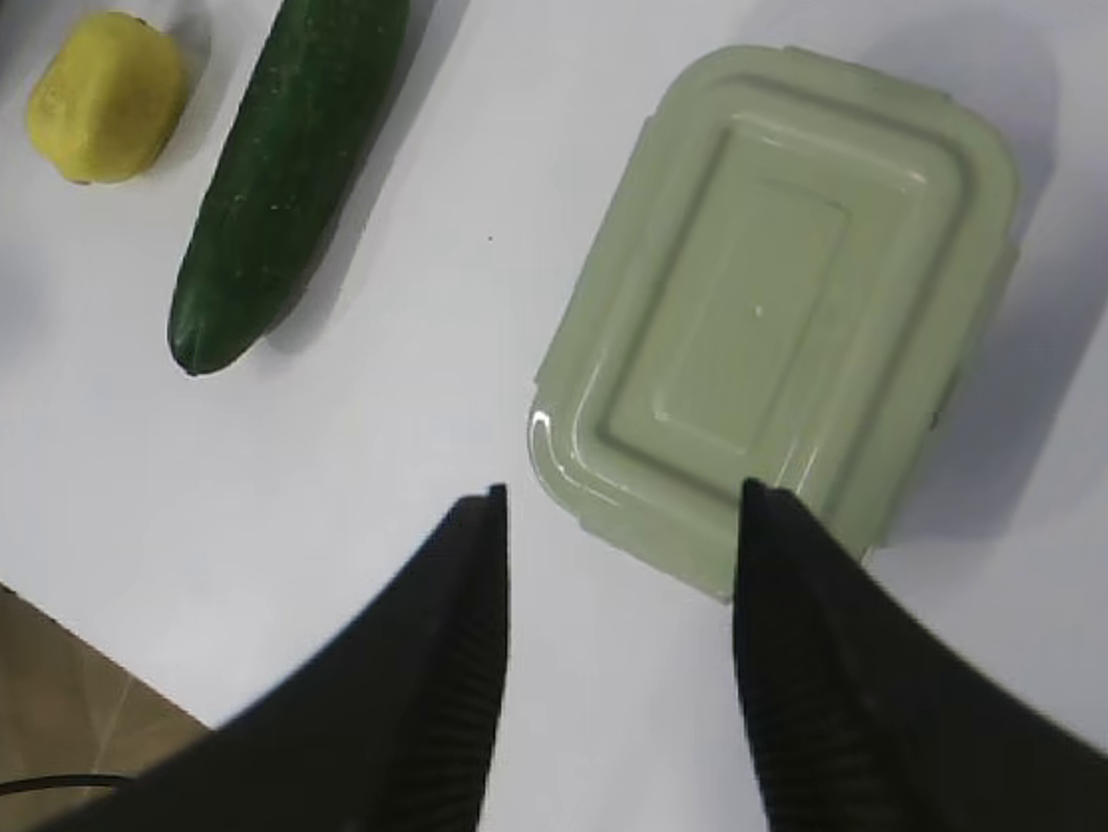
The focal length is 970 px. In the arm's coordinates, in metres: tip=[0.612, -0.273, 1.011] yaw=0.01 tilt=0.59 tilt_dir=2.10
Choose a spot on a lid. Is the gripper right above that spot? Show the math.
Lid: at (800, 263)
Where the gripper would land: (798, 472)
Error right in the image ≈ 0.009 m
Error up in the image ≈ 0.057 m
Image right, in the arm's axes = (cos(yaw), sin(yaw)) = (cos(0.01), sin(0.01)) = (1.000, 0.010)
Image up, in the arm's axes = (-sin(yaw), cos(yaw)) = (-0.010, 1.000)
Move = error right × image right + error up × image up = 0.009 × (1.000, 0.010) + 0.057 × (-0.010, 1.000) = (0.008, 0.057) m
Goal = tip + move = (0.612, -0.273) + (0.008, 0.057) = (0.620, -0.216) m
Distance to move = √(0.008² + 0.057²) = 0.058 m
Lined up (within 0.02 m)? 0.058 ≥ 0.02, so no
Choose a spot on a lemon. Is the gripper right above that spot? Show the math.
Lemon: at (110, 96)
Where the gripper would land: (798, 472)
Error right in the image ≈ -0.250 m
Error up in the image ≈ 0.138 m
Image right, in the arm's axes = (cos(yaw), sin(yaw)) = (cos(0.01), sin(0.01)) = (1.000, 0.010)
Image up, in the arm's axes = (-sin(yaw), cos(yaw)) = (-0.010, 1.000)
Move = error right × image right + error up × image up = -0.250 × (1.000, 0.010) + 0.138 × (-0.010, 1.000) = (-0.251, 0.136) m
Goal = tip + move = (0.612, -0.273) + (-0.251, 0.136) = (0.361, -0.137) m
Distance to move = √((-0.251)² + 0.136²) = 0.285 m
Lined up (within 0.02 m)? 0.285 ≥ 0.02, so no
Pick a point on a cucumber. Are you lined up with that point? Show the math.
Cucumber: at (305, 124)
Where the gripper would land: (798, 472)
Error right in the image ≈ -0.166 m
Error up in the image ≈ 0.120 m
Image right, in the arm's axes = (cos(yaw), sin(yaw)) = (cos(0.01), sin(0.01)) = (1.000, 0.010)
Image up, in the arm's axes = (-sin(yaw), cos(yaw)) = (-0.010, 1.000)
Move = error right × image right + error up × image up = -0.166 × (1.000, 0.010) + 0.120 × (-0.010, 1.000) = (-0.167, 0.118) m
Goal = tip + move = (0.612, -0.273) + (-0.167, 0.118) = (0.445, -0.155) m
Distance to move = √((-0.167)² + 0.118²) = 0.204 m
Lined up (within 0.02 m)? 0.204 ≥ 0.02, so no
